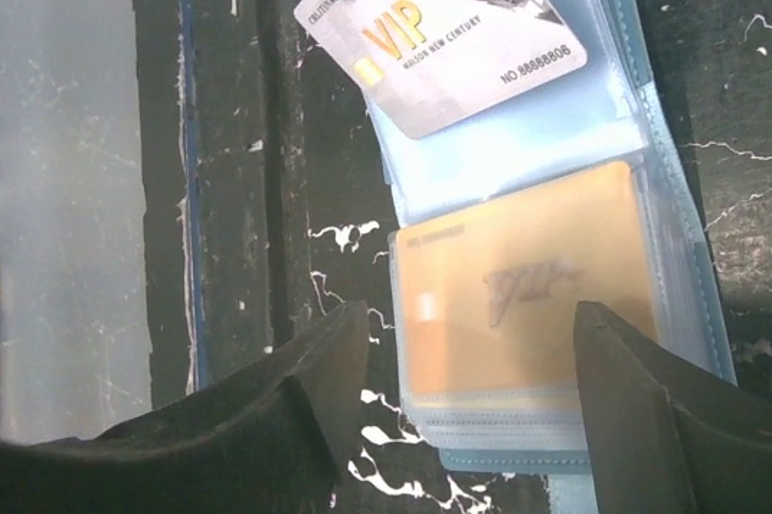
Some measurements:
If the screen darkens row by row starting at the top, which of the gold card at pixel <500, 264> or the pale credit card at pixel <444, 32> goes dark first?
The pale credit card
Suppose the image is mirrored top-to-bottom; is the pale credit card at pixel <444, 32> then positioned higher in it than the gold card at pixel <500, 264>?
No
